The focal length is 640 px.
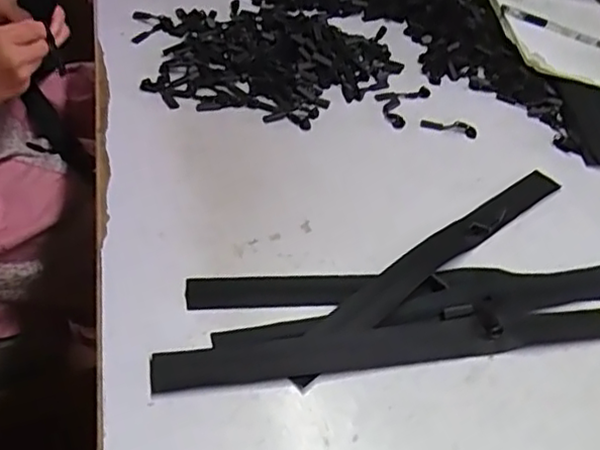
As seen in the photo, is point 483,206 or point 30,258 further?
point 30,258

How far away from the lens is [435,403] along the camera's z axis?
1.429 feet

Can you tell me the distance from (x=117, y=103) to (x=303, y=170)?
0.658 ft

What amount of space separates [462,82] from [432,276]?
330 millimetres

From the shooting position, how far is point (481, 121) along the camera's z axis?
69.4cm

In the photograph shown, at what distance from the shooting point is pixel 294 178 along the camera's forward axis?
586mm

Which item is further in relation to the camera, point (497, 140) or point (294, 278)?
point (497, 140)

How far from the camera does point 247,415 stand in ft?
1.36

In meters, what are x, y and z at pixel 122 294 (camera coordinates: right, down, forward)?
(-0.131, 0.051, 0.472)

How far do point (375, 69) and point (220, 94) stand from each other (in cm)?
18.6

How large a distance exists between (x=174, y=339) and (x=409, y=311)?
0.17 meters

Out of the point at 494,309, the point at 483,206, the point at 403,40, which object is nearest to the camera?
the point at 494,309

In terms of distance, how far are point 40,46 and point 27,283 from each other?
26.3cm

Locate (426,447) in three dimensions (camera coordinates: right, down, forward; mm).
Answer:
(81, 143, 411)

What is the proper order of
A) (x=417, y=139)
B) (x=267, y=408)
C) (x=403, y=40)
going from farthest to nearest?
(x=403, y=40) → (x=417, y=139) → (x=267, y=408)

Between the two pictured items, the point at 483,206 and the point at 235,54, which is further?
the point at 235,54

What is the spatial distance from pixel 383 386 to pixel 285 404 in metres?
0.07

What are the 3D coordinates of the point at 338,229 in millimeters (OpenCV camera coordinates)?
(33, 4, 545)

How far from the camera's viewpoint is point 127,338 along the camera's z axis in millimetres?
443

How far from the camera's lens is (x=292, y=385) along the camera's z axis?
1.412ft

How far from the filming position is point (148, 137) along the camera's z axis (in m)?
0.60

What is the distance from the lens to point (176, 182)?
1.845 feet

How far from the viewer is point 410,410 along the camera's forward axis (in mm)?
429
